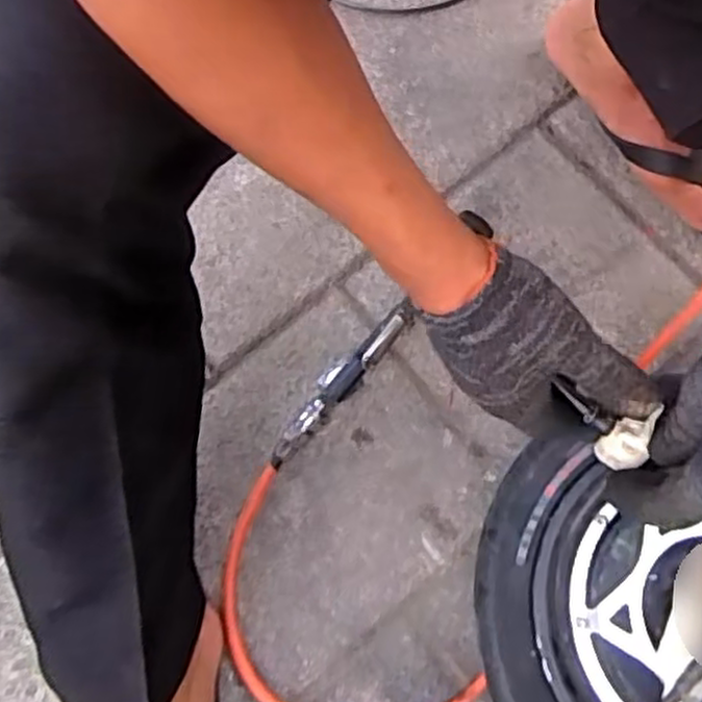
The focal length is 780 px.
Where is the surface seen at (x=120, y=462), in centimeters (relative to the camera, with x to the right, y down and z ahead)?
(-12.6, 5.8, 47.3)

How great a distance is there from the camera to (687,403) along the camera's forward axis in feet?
1.405

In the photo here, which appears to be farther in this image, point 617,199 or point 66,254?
point 617,199

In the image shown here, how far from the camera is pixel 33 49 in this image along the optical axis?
33.8cm

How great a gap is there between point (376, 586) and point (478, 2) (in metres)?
0.556

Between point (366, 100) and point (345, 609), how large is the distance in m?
0.440

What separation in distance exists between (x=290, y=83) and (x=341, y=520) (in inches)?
16.78

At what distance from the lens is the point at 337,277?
714 millimetres

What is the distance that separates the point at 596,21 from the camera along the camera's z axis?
0.607 metres

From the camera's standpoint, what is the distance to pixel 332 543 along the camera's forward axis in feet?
2.220

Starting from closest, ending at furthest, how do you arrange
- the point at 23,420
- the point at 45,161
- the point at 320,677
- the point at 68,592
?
the point at 45,161 < the point at 23,420 < the point at 68,592 < the point at 320,677

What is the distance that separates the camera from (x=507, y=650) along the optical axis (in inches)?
20.18

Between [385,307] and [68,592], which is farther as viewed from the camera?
[385,307]

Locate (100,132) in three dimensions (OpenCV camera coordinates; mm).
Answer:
(-112, -102, 358)

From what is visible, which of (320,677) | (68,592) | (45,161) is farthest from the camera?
(320,677)

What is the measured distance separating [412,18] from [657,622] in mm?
582

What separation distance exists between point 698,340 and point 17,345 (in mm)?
535

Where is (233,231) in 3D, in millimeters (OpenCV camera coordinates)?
(-105, -118, 740)

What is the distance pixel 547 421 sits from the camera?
469 millimetres

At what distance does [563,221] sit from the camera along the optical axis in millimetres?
698

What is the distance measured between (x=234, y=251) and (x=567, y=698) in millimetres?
455

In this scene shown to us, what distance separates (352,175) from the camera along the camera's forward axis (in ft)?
1.228

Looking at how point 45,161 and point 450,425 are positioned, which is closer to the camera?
point 45,161
